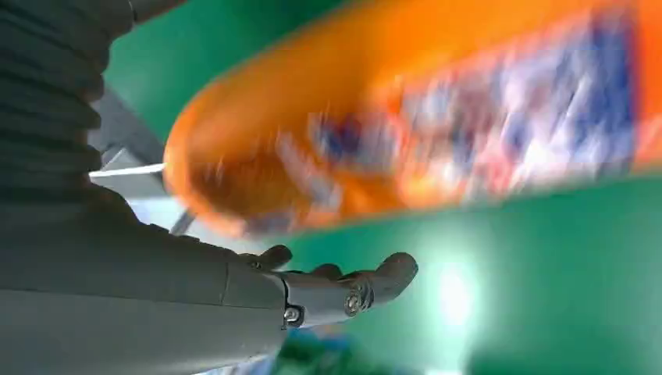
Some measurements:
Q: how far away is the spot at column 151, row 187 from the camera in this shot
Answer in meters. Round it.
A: about 1.9 m
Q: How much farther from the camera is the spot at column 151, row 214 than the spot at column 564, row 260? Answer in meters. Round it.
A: about 1.0 m
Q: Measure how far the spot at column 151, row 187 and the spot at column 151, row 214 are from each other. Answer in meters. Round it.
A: about 0.7 m
